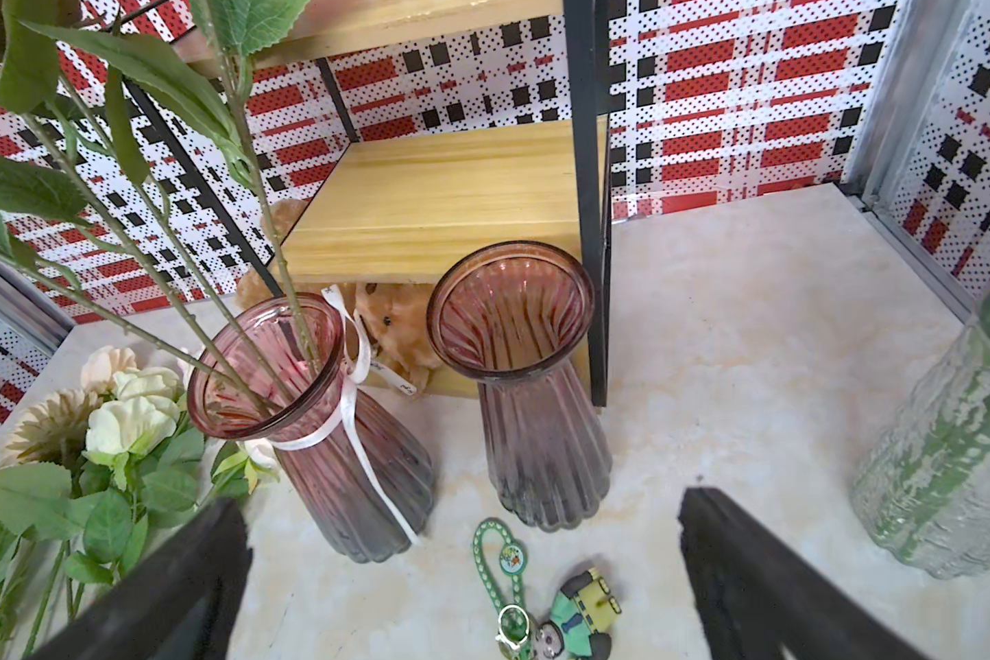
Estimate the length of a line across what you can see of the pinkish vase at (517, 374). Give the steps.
Actual size ≈ 21.0 cm
Endpoints: (502, 242), (534, 525)
Size in pixels = sqrt((534 - 502)^2 + (525 - 242)^2) = 285 px
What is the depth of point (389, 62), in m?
0.514
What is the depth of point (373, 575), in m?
0.387
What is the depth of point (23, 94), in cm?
19.5
